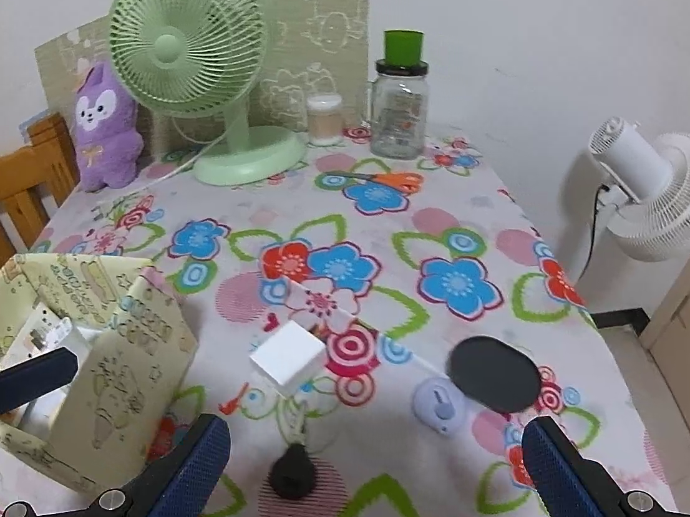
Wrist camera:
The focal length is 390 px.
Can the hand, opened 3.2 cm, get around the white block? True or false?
false
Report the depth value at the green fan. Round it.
29 cm
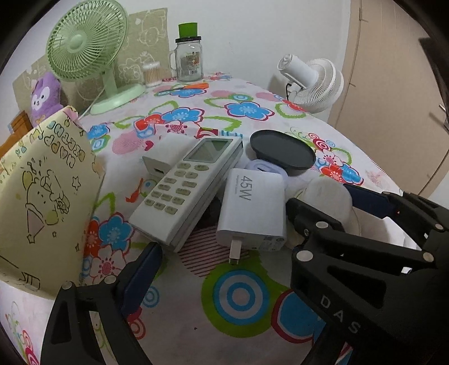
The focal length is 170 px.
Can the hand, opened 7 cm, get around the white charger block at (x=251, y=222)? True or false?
true
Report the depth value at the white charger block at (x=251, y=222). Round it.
11 cm
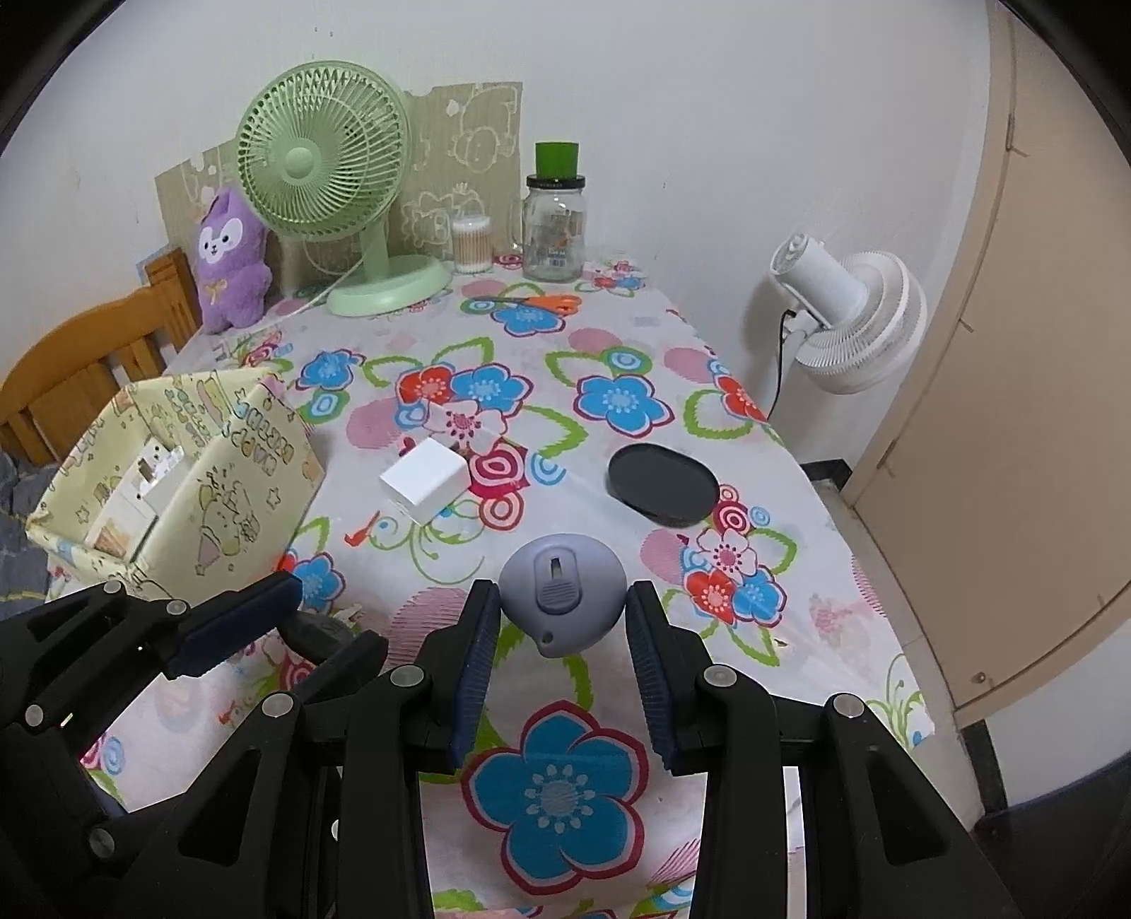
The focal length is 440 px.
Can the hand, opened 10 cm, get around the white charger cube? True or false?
true
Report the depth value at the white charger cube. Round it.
26 cm
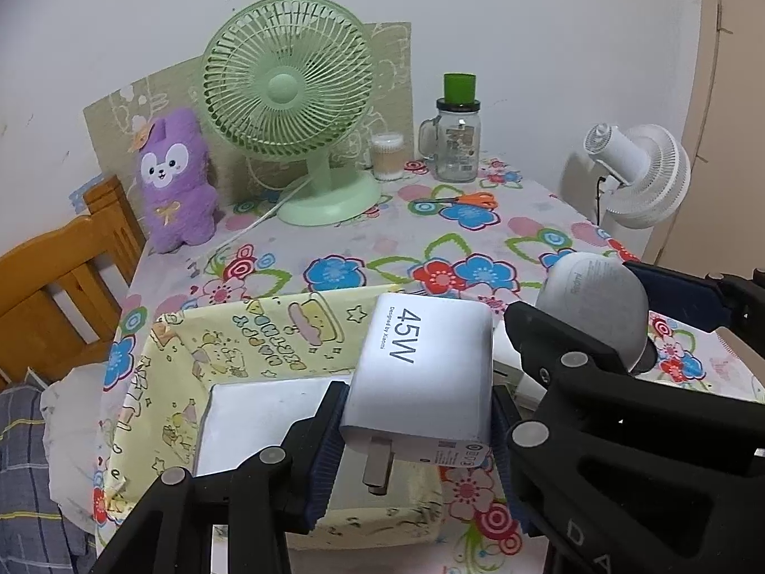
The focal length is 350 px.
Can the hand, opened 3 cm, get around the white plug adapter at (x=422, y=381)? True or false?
false
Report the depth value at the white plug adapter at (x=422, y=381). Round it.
10 cm
